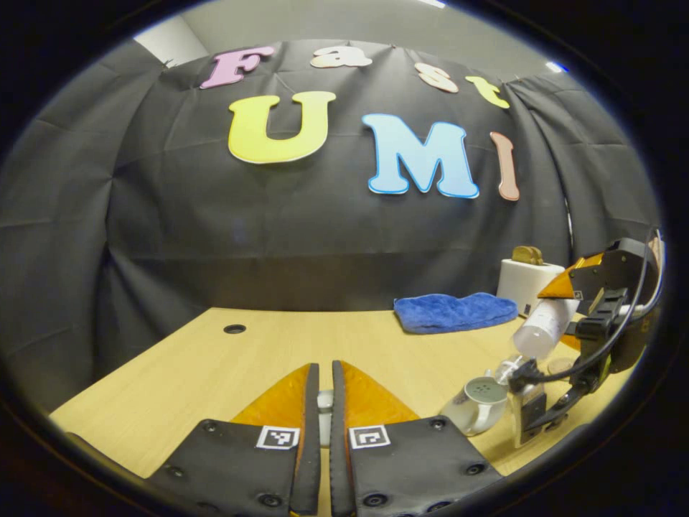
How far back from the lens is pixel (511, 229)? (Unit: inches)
Close to 27 in.
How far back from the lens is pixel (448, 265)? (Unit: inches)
Close to 27 in.
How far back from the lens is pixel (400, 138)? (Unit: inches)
Close to 25 in.
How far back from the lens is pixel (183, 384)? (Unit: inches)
Close to 10 in.
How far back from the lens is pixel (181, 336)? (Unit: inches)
Close to 16 in.
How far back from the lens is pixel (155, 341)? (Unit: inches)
Close to 23 in.
